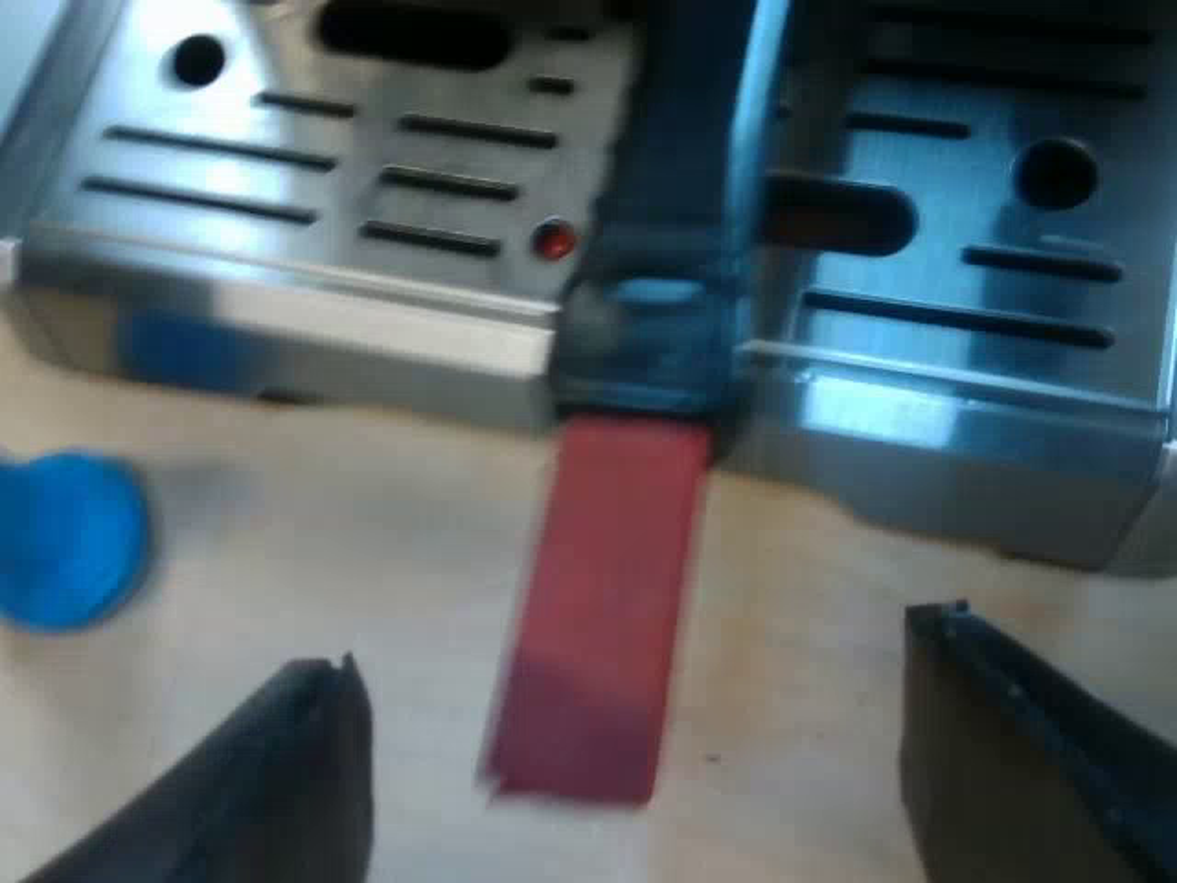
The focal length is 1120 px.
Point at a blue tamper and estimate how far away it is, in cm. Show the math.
Position in the image: (65, 543)
Edges: (77, 453), (77, 630)
Apparent size = 630 - 453 = 177 px
Physical size ≈ 4.9 cm
Distance = focal length * physical size / apparent size = 1120 * 4.9 / 177 = 31.0 cm
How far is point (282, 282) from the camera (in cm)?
27.7
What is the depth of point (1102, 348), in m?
0.241
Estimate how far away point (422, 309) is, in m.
0.269
